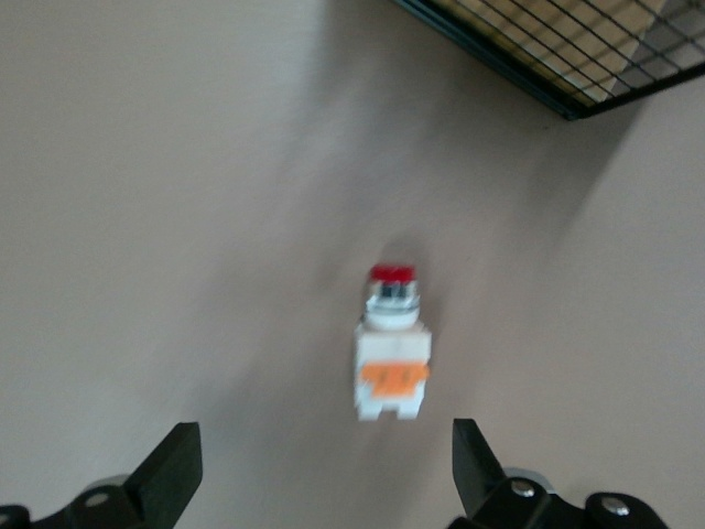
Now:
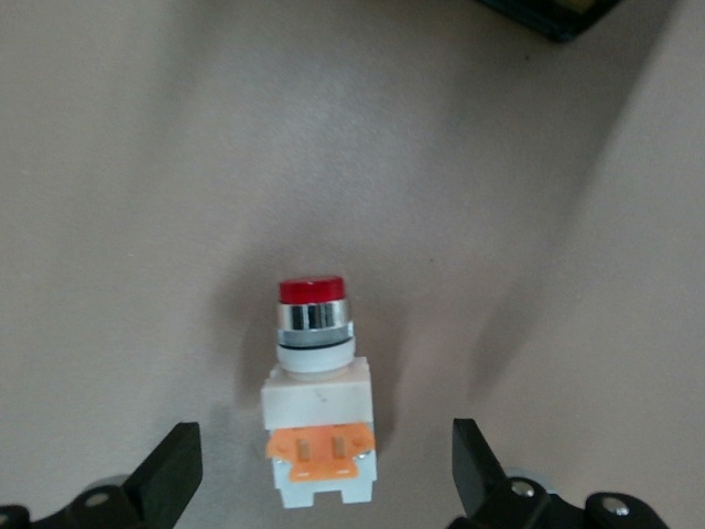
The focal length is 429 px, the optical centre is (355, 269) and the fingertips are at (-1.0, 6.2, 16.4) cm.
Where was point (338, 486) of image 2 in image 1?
[399, 404]
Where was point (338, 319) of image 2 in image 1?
[411, 293]
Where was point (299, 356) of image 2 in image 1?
[382, 314]
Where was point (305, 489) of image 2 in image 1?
[377, 405]
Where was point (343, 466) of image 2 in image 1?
[405, 390]
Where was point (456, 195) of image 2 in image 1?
[488, 217]
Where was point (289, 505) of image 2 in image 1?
[363, 417]
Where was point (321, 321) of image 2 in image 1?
[399, 294]
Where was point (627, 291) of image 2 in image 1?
[595, 290]
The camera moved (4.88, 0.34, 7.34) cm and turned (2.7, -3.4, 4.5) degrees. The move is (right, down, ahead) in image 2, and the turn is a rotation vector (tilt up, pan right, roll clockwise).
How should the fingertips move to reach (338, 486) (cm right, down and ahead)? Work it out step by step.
In image 1: (399, 404)
Lens distortion: small
Without the rotation = (399, 404) rotated by (-2.7, 3.4, -4.5) degrees = (437, 423)
Disparity in x = 437 - 338 = 99 px
Pixels from centre = 437 - 355 = 82 px
Depth = (focal length * move right - pixels from centre * move ahead) / disparity = (429 * 4.88 - 82 * 7.34) / 99 = (2093.52 - 601.88) / 99 = 1491.64 / 99 = 15.1 cm
Right of the camera = (x - centre x) * depth / focal length = (338 - 355) * 15.1 / 429 = -0.6 cm
Down from the camera = (y - centre y) * depth / focal length = (486 - 269) * 15.1 / 429 = 7.6 cm
Offset = (right, down, depth) - fingertips = (-0.6, 7.6, 15.1) - (-1.0, 6.2, 16.4) = (0.4, 1.4, -1.3) cm
Between the fingers? maybe
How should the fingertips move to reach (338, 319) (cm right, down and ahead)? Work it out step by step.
In image 1: (411, 293)
Lens distortion: small
Without the rotation = (411, 293) rotated by (-2.7, 3.4, -4.5) degrees = (440, 308)
Disparity in x = 440 - 338 = 102 px
Pixels from centre = 440 - 355 = 85 px
Depth = (focal length * move right - pixels from centre * move ahead) / disparity = (429 * 4.88 - 85 * 7.34) / 102 = (2093.52 - 623.9) / 102 = 1469.62 / 102 = 14.4 cm
Right of the camera = (x - centre x) * depth / focal length = (338 - 355) * 14.4 / 429 = -0.6 cm
Down from the camera = (y - centre y) * depth / focal length = (319 - 269) * 14.4 / 429 = 1.7 cm
Offset = (right, down, depth) - fingertips = (-0.6, 1.7, 14.4) - (-1.0, 6.2, 16.4) = (0.4, -4.5, -2.0) cm
Between the fingers? no
